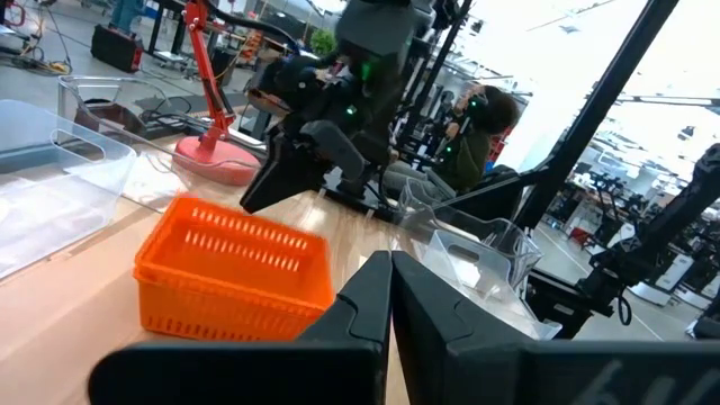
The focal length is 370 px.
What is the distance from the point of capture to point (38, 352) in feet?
0.798

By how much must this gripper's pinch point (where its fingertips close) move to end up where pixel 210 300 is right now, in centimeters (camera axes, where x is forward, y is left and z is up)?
(18.0, 13.1, -5.7)

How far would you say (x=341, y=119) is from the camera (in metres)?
0.338

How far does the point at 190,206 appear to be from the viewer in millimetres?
373

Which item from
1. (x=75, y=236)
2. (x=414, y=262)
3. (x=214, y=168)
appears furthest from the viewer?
(x=214, y=168)

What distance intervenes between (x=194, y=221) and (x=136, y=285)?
0.080 m

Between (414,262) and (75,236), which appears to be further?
(75,236)

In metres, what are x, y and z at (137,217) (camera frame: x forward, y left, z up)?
(0.427, 0.265, -0.015)

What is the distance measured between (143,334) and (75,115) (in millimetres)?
413

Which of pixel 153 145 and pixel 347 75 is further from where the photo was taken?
pixel 153 145

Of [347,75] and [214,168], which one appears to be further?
[214,168]

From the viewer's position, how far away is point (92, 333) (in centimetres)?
27.1

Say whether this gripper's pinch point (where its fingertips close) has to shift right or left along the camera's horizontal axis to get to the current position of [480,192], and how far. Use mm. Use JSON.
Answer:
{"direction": "right", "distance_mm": 241}

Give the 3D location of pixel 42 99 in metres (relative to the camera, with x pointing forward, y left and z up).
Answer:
(2.685, 2.386, 0.789)

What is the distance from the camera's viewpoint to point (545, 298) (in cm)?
77.0

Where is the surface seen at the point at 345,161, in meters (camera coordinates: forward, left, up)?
(0.329, 0.015, 0.039)

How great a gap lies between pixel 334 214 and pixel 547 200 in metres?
0.450

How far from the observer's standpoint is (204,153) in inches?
24.63

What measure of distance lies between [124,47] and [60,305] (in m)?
4.916

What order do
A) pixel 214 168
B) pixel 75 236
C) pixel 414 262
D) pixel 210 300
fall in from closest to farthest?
pixel 414 262
pixel 210 300
pixel 75 236
pixel 214 168

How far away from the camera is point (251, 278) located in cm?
38.1

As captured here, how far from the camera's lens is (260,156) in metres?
0.777

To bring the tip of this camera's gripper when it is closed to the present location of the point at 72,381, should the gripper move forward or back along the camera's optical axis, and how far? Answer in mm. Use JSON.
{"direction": "forward", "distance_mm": 126}

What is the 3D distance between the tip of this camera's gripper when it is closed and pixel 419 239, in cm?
59.0

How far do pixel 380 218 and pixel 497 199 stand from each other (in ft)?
0.829

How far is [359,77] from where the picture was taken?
33.5cm

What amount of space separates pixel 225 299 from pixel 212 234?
12.1 centimetres
